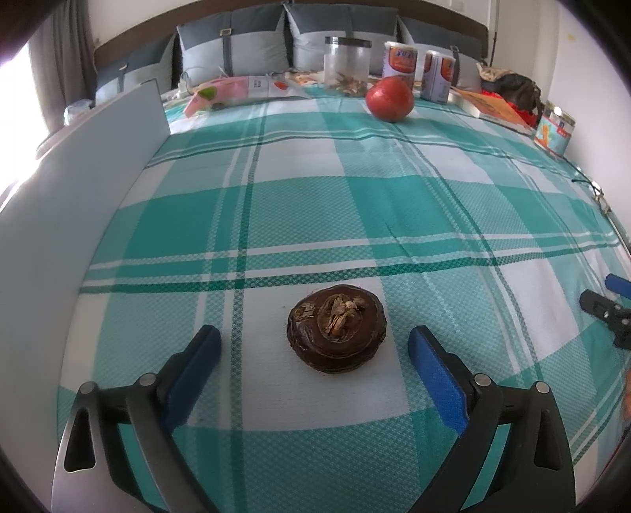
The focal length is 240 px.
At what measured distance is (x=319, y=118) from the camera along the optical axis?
0.923 feet

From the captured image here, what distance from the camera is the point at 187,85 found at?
779mm

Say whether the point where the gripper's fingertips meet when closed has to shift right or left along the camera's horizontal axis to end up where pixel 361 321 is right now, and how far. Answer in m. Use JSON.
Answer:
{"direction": "right", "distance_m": 0.020}

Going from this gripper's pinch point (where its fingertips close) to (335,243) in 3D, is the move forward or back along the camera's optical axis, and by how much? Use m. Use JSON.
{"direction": "forward", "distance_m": 0.019}

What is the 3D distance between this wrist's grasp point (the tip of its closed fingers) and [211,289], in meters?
0.060

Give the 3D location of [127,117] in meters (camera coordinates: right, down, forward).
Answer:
(-0.208, -0.161, 0.178)

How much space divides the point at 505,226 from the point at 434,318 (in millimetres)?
126

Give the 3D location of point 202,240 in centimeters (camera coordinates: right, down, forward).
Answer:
(-7.5, -1.4, 15.3)

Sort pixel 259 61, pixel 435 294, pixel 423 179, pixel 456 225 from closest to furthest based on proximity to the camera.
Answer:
pixel 435 294 → pixel 456 225 → pixel 423 179 → pixel 259 61

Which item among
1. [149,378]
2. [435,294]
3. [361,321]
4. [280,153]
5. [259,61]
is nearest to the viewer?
[149,378]

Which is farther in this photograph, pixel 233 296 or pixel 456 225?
pixel 456 225

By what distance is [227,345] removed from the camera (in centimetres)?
11.1

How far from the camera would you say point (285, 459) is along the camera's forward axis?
78mm

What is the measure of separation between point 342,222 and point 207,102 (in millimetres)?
346

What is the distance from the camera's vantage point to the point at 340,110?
0.995 ft

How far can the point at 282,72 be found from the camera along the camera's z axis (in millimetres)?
902

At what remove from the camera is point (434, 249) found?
14.5 cm

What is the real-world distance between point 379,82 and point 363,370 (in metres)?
0.324

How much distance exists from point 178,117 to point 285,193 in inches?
14.02

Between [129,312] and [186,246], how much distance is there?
6.0 cm

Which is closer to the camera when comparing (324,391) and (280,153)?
(324,391)

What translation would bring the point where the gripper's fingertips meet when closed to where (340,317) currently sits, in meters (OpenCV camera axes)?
(0.011, -0.012, -0.034)

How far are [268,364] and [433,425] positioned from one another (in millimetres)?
84

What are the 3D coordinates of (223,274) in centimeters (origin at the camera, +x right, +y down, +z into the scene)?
(-5.2, 0.8, 13.7)

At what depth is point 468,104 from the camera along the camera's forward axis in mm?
366

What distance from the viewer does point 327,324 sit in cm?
9.6

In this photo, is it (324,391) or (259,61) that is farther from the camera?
(259,61)
